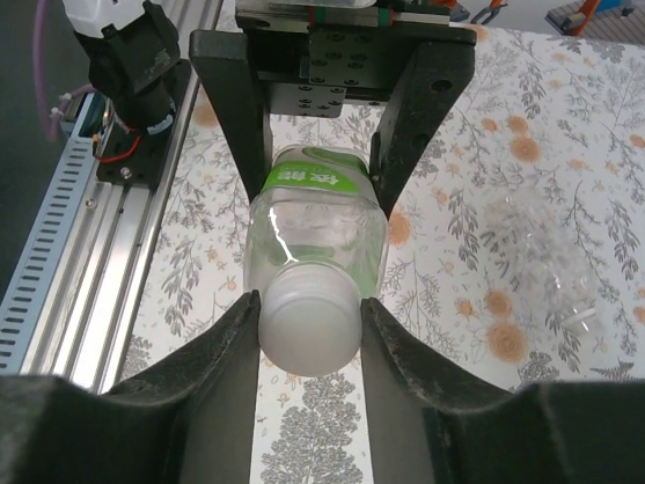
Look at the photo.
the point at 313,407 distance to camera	427 millimetres.
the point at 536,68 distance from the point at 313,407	566 millimetres.
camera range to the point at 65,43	610 millimetres.
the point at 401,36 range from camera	163 millimetres.
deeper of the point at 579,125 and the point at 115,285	The point at 579,125.
